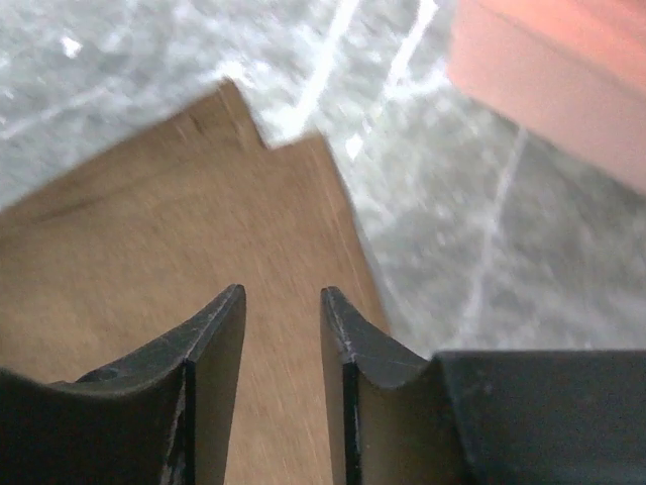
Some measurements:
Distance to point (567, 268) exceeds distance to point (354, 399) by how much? 154 millimetres
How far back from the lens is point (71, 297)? 243 millimetres
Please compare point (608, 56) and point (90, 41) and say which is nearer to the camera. Point (608, 56)
